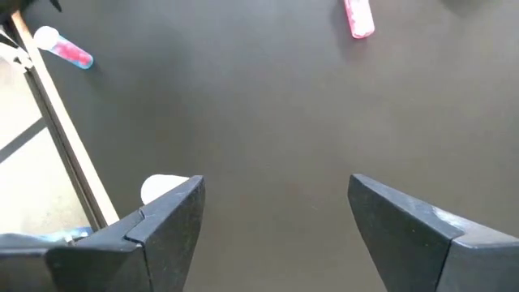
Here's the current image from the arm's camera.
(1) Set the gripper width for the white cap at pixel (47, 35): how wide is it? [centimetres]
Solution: approximately 2.5 centimetres
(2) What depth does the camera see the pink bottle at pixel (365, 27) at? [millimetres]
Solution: approximately 275 millimetres
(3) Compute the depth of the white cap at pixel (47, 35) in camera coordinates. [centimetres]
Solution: approximately 30.6 centimetres
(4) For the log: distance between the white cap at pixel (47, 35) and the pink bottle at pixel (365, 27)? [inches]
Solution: approximately 14.2 inches
